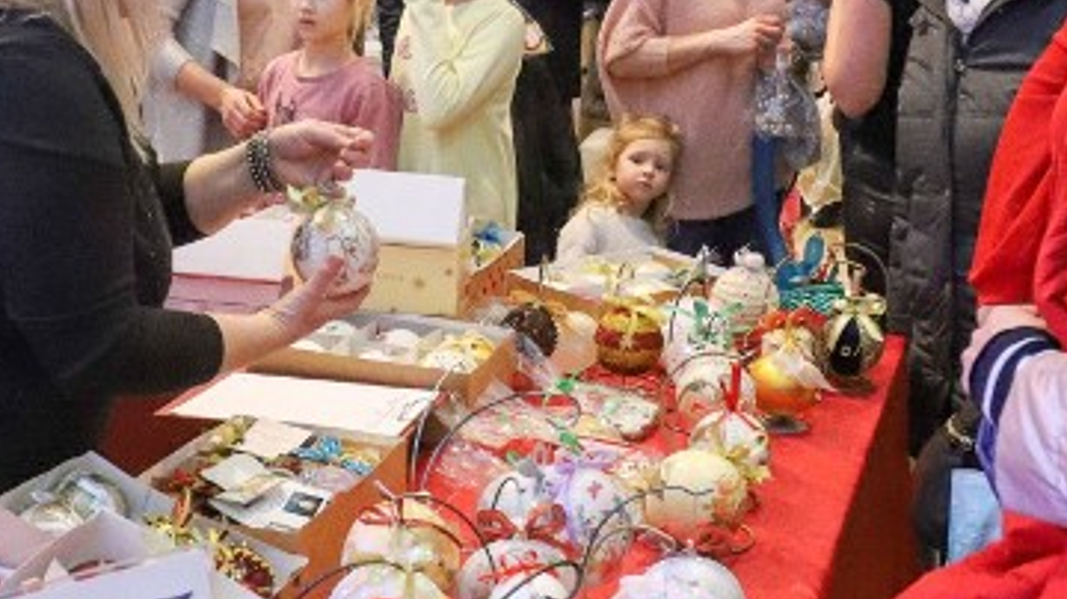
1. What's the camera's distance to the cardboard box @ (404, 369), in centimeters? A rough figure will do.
219 cm.
